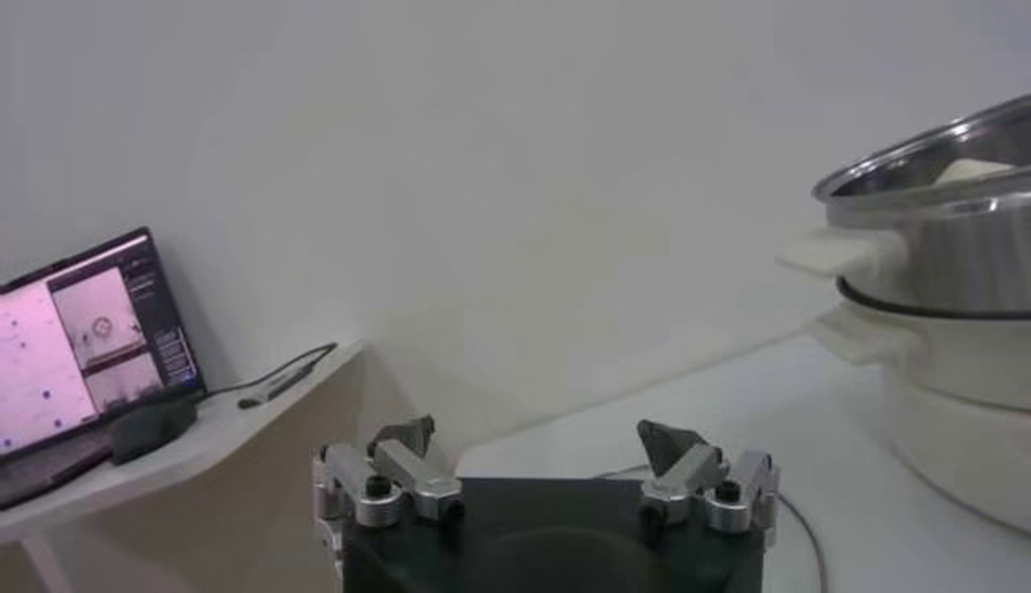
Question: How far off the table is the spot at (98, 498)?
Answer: 19.1 cm

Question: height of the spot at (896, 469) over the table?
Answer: 0.0 cm

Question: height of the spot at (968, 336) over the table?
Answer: 14.1 cm

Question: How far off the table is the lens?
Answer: 29.4 cm

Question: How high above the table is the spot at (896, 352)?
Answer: 12.9 cm

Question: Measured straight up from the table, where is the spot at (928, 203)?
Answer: 21.7 cm

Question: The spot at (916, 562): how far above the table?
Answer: 0.0 cm

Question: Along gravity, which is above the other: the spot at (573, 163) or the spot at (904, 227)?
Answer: the spot at (573, 163)

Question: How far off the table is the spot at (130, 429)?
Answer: 22.5 cm

